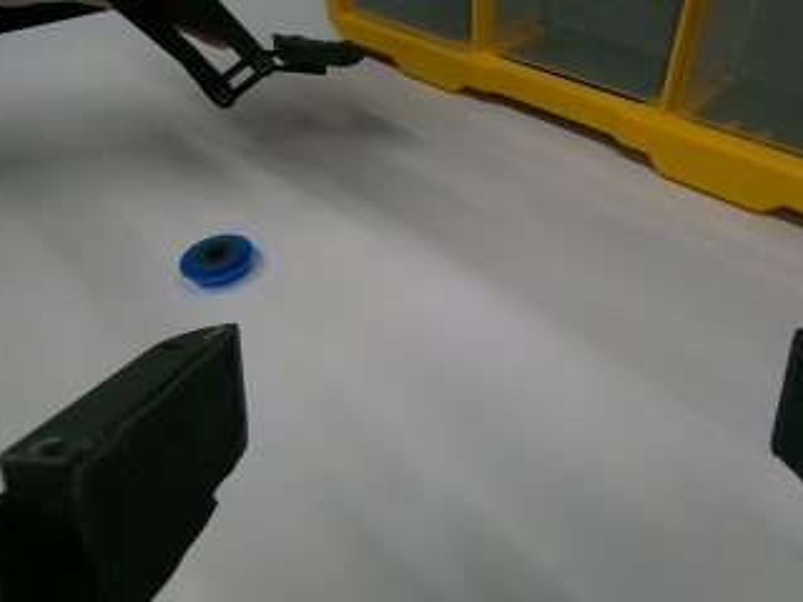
Can you estimate how wide the blue disc actually is? Measure in millimetres. Just the number. 29
